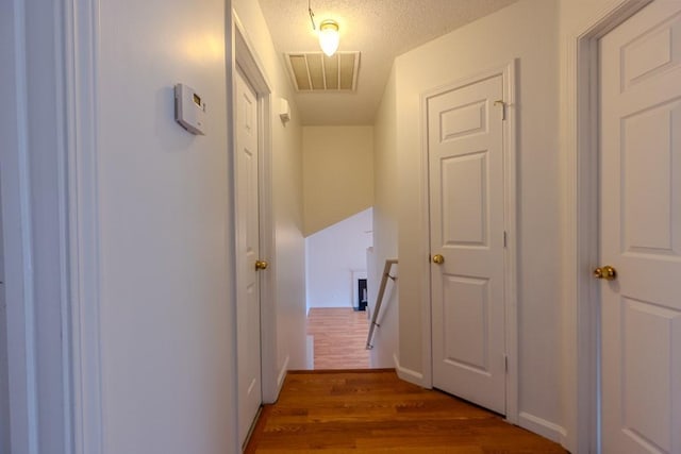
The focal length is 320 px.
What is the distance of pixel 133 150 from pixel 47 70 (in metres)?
0.20

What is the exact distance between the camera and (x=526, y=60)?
70.6 inches

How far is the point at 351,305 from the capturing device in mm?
8047

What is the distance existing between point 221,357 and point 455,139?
71.6 inches

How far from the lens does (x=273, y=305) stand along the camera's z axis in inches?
82.5

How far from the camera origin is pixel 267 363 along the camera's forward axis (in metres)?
2.04

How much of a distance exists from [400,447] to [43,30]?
2010 millimetres

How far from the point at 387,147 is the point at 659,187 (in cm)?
199

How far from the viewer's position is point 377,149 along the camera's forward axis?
12.3ft

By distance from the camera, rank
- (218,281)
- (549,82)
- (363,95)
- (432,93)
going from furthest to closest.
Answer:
(363,95)
(432,93)
(549,82)
(218,281)

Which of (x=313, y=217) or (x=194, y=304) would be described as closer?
(x=194, y=304)

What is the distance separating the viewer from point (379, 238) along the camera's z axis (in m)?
3.66

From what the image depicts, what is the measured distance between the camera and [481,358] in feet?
6.58

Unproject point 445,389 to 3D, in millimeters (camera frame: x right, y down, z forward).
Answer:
(705, 1095, 2174)

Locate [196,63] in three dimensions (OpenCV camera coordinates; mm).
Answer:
(-456, -519, 1023)

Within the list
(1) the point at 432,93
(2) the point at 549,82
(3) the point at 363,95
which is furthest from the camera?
(3) the point at 363,95

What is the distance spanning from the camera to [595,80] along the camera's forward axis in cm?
152

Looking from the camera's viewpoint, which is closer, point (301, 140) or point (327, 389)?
point (327, 389)

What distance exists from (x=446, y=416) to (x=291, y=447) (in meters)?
0.93

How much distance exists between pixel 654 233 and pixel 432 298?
122cm

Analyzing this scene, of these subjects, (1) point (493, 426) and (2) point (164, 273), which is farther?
(1) point (493, 426)

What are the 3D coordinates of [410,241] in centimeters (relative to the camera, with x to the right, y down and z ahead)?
(51, 11, 236)

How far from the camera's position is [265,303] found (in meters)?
2.06
